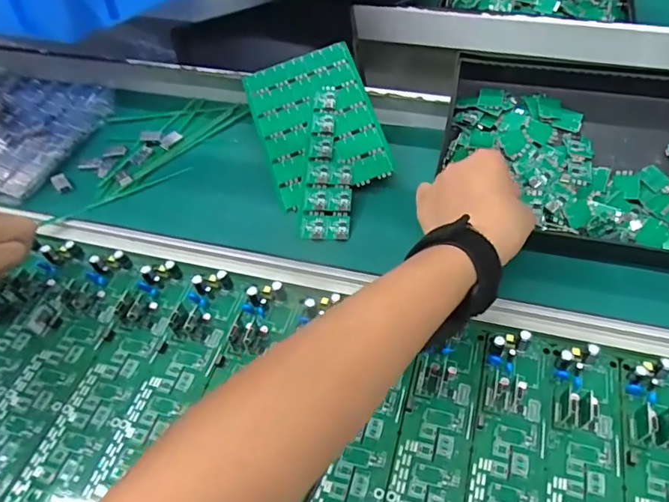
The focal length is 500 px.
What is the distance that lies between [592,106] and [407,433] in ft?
1.10

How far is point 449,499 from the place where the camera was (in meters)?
0.31

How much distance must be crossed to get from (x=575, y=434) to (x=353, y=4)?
534mm

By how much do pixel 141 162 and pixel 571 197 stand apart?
431 mm

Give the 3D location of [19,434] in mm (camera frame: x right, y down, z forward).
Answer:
(-233, 136, 391)

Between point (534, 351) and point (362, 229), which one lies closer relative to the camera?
point (534, 351)

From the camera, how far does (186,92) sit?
23.38 inches

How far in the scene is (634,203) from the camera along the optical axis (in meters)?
0.40

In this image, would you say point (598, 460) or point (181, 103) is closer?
point (598, 460)

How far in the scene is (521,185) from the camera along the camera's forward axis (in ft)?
1.35

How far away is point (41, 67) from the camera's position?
2.177 feet

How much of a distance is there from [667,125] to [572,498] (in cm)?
32.9

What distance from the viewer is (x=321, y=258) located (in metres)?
0.45

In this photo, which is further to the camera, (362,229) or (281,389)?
(362,229)

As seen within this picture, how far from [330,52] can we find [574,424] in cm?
41.6

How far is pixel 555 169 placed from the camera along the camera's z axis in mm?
408

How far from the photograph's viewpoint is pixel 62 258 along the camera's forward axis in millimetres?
496

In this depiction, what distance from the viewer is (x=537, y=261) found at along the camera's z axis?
393 mm

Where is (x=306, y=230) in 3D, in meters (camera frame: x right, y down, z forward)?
(-0.024, -0.019, 0.450)

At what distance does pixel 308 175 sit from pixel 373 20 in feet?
0.87

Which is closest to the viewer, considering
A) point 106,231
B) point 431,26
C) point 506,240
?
point 506,240

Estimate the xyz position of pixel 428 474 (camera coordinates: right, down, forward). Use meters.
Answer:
(0.063, 0.148, 0.324)

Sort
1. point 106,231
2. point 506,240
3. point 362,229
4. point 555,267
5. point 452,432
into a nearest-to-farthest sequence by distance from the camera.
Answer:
point 506,240 → point 452,432 → point 555,267 → point 362,229 → point 106,231
